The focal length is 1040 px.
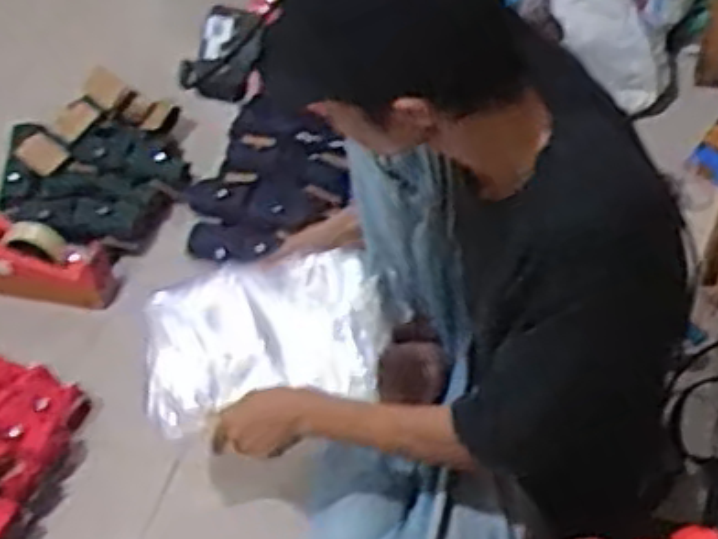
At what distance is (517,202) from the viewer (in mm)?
1077

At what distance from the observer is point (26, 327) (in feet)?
4.777

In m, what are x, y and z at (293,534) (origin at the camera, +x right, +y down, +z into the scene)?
(-0.077, 0.313, 1.238)

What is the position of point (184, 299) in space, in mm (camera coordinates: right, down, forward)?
(-206, 35, 1233)

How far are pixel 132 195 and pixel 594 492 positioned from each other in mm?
769

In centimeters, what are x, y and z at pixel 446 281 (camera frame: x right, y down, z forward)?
(10.2, 1.4, 120.8)

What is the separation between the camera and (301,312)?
1.221 metres

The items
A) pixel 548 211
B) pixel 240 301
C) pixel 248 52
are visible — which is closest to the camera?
pixel 248 52

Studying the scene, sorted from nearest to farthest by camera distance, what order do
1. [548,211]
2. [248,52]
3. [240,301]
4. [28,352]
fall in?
[248,52], [548,211], [240,301], [28,352]

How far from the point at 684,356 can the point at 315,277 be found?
49.4 centimetres

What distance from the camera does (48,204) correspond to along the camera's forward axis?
1.493m

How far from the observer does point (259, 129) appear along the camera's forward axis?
1.480 meters

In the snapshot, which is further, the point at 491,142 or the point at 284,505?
the point at 284,505

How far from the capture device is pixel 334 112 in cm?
87.1

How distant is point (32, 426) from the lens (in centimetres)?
125.2

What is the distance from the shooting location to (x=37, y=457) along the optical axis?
123.3 cm

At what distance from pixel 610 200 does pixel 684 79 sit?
2.937 ft

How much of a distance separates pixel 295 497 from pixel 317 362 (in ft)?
0.599

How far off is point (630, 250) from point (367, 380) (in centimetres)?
33.1

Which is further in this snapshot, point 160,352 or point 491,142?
point 160,352

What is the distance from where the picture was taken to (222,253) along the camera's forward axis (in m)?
1.455

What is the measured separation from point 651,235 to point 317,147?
562mm

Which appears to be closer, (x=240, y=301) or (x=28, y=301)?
(x=240, y=301)
